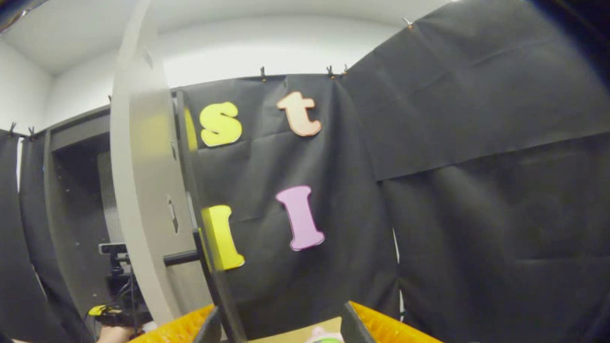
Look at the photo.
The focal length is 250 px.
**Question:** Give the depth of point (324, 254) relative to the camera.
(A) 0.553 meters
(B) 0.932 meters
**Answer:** B

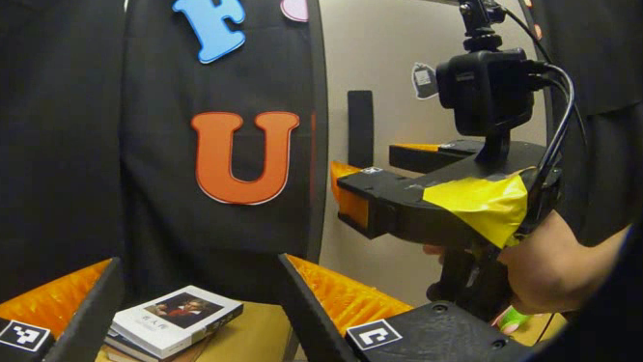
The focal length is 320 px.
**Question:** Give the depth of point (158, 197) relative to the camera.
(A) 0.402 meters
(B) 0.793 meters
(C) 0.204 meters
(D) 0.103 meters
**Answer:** B

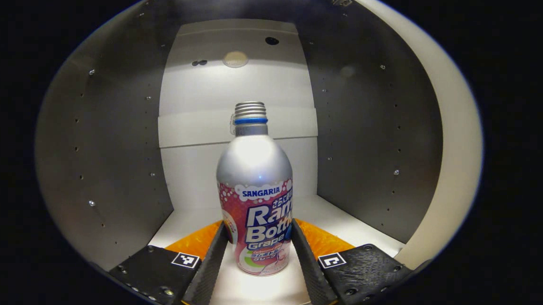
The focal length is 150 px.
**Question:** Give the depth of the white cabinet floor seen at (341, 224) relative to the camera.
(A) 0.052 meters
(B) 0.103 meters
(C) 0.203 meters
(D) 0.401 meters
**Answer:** C

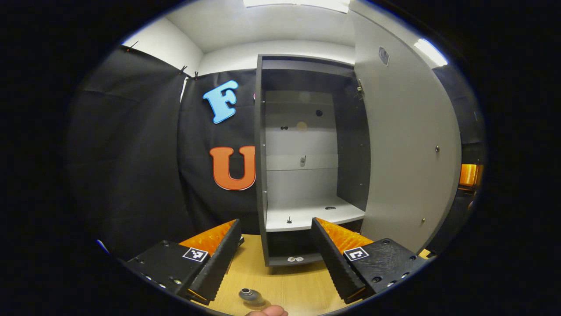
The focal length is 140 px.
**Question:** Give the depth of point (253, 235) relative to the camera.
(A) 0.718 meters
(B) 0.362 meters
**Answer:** A

